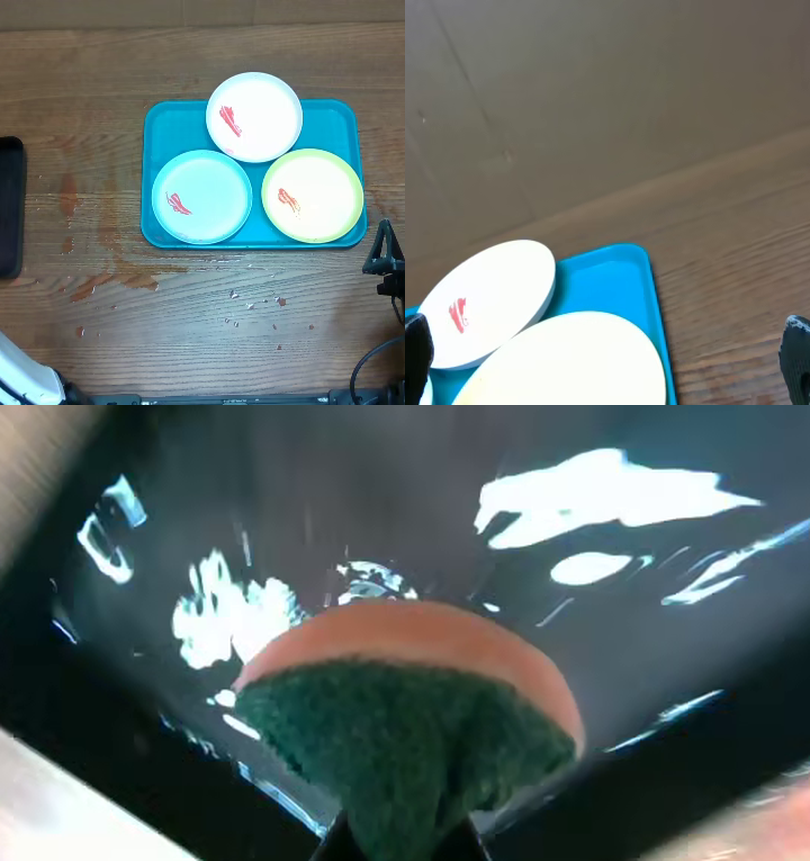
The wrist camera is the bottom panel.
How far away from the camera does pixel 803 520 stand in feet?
0.433

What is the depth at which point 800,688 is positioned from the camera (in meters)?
0.140

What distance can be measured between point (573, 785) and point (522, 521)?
0.327ft

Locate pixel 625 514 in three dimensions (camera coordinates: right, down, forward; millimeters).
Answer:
(61, -33, 135)

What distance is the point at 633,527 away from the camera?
0.137 meters

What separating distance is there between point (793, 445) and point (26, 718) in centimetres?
22.6

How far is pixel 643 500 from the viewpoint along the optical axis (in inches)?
5.25

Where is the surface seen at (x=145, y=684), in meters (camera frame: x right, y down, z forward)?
(-0.093, 0.018, 0.174)

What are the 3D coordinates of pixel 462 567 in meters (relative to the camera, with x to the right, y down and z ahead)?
(0.017, -0.020, 0.147)

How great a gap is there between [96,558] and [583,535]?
0.151 m

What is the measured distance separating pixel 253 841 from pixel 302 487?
0.126m

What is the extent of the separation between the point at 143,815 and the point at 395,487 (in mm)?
129

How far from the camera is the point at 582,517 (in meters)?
0.137

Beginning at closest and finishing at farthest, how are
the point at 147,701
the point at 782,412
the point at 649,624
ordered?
the point at 782,412 → the point at 649,624 → the point at 147,701

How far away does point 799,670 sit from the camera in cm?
14.4

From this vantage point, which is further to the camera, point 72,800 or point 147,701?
point 72,800

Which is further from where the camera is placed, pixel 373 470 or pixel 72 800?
pixel 72 800

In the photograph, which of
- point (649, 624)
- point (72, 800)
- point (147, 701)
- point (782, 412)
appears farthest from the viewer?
point (72, 800)

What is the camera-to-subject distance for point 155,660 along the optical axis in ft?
0.560

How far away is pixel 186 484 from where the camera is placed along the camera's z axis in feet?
0.467

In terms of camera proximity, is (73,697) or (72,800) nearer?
(73,697)

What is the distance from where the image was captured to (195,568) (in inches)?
6.07

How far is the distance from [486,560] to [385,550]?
3.1 centimetres
